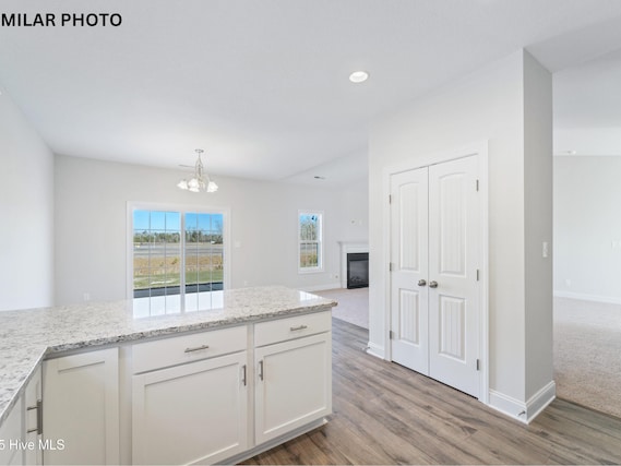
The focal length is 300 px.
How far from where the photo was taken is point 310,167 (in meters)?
5.71

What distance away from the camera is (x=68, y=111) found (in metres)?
3.16

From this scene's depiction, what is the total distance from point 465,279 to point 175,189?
5336mm

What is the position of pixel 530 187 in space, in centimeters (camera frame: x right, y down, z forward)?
(163, -34, 219)

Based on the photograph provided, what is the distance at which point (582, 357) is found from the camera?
312 centimetres

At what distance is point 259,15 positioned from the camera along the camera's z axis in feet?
5.86

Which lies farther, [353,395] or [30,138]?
[30,138]

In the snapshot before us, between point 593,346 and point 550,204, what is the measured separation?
7.43 ft

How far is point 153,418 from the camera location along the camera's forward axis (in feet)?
4.85

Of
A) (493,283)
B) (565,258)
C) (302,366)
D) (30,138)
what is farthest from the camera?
(565,258)

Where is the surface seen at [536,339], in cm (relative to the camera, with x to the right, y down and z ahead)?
(170, 81, 223)

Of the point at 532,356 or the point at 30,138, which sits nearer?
the point at 532,356

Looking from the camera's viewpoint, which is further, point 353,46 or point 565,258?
point 565,258

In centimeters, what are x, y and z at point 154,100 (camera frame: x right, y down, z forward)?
(-149, -126, 289)

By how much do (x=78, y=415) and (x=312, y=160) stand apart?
454cm

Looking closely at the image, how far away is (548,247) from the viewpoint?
237cm

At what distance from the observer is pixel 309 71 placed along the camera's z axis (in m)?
2.41

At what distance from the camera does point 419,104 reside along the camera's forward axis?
2.87 meters

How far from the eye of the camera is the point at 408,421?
212cm

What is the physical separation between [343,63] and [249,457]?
275cm

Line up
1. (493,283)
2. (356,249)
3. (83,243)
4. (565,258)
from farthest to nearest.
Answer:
(356,249) → (565,258) → (83,243) → (493,283)

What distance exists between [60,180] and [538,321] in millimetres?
6507

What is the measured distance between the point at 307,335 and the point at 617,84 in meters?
3.55
